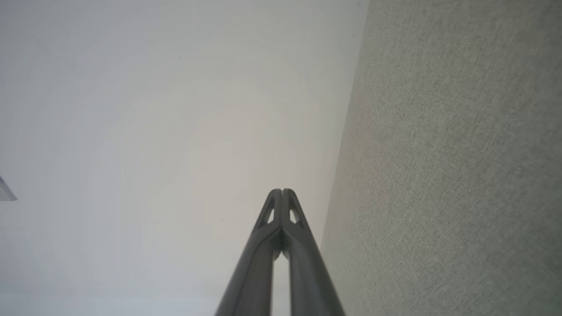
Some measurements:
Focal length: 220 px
Compared with the surface at [366, 49], is the surface at [509, 268] farther from the camera?
[1] No
[2] Yes
Answer:
[1] No
How far off is the surface at [253, 159] from whoever took this picture?
[1] 9.5 in
[2] 15.9 in
[3] 5.7 in
[4] 26.6 in
Answer:
[4] 26.6 in
What's the as-the-crow-flies distance from the surface at [195, 122] to the surface at [387, 29]?
[1] 9.6 in
[2] 43.5 in
[3] 20.4 in
[4] 92.5 in
Answer:
[3] 20.4 in
Please tell me the depth of the surface at [387, 29] as seen from the camera.
[1] 20.2 in
[2] 43.4 in
[3] 9.4 in
Answer:
[3] 9.4 in
Looking at this photo, what's the depth of the surface at [195, 122]?
[1] 48.9 in
[2] 24.1 in
Answer:
[2] 24.1 in
Can you tell if the surface at [44, 71] is more than 9 in away from the camera?
[1] No
[2] Yes
Answer:
[2] Yes
how far away is the surface at [366, 49] from the surface at [44, 71]
[1] 60.7 in
[2] 30.0 in
Answer:
[2] 30.0 in
